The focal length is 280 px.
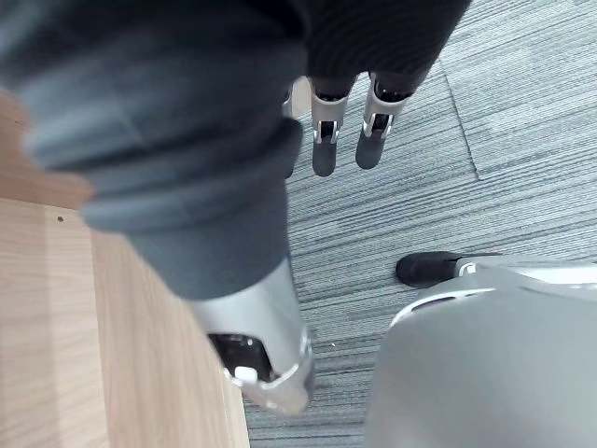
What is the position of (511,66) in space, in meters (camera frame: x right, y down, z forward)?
(0.427, -0.319, 0.540)

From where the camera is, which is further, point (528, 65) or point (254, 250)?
point (528, 65)

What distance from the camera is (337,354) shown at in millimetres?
603

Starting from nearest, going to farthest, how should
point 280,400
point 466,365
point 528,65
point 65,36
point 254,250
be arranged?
point 65,36
point 254,250
point 280,400
point 466,365
point 528,65

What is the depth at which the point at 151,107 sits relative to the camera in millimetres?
39

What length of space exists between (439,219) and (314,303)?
1.018 ft

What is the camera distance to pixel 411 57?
0.202ft

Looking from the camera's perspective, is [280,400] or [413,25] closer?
[413,25]

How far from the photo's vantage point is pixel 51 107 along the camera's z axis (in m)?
0.039

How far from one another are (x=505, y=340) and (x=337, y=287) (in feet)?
1.644

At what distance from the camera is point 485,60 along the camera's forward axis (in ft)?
1.827

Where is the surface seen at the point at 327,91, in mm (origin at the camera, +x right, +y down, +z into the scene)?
(16, -58, 116)

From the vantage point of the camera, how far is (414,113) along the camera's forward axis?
59.5 cm

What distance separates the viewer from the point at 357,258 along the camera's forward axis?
608mm

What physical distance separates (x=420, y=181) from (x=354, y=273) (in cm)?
23.0

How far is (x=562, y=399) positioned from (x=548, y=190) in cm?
56.5

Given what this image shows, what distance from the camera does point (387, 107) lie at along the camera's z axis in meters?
0.140

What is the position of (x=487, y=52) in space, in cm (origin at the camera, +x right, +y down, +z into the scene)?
(39.1, -35.6, 55.7)

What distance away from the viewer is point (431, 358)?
0.132 m

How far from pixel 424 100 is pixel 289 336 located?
661 mm

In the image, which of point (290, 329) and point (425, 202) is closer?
point (290, 329)

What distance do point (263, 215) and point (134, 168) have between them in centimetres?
2.3

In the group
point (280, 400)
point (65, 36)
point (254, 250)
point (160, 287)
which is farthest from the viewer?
point (160, 287)
